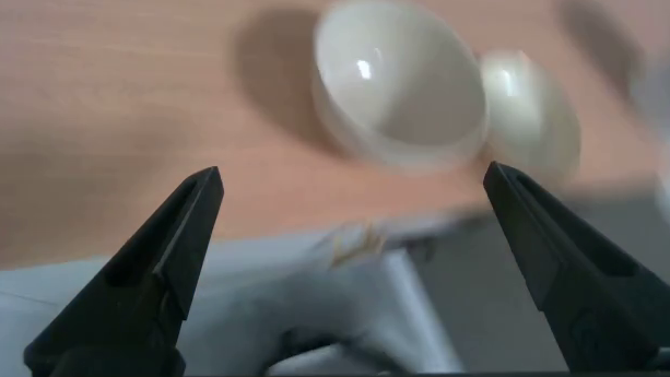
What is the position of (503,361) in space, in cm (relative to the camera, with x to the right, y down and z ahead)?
(38.5, 39.6, 80.9)

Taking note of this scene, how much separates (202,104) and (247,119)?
0.033 meters

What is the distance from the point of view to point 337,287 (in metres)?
1.009

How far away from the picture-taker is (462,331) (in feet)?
2.956

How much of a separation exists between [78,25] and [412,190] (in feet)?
0.905

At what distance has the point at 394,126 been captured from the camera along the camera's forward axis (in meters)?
0.310

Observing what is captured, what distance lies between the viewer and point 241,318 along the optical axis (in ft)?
2.901

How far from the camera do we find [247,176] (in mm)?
255

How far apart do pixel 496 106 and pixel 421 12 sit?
15.5 centimetres

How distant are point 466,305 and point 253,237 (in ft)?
2.553

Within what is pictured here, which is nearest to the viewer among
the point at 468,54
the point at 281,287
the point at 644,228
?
the point at 468,54

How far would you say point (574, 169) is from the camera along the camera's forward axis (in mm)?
397

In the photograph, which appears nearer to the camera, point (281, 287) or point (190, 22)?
point (190, 22)

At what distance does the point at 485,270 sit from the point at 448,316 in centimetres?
21.2

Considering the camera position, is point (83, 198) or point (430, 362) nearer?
point (83, 198)

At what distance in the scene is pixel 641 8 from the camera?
0.602 metres

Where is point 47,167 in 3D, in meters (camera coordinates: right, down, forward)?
(-0.173, -0.013, 0.209)

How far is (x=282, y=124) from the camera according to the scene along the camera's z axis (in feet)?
0.909

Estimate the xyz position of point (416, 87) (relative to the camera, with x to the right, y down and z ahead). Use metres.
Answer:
(0.071, -0.087, 0.310)

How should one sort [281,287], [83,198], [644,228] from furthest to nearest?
[281,287], [644,228], [83,198]

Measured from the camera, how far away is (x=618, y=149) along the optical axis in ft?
1.454

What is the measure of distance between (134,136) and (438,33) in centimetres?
24.6

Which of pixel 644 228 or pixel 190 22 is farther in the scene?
pixel 644 228
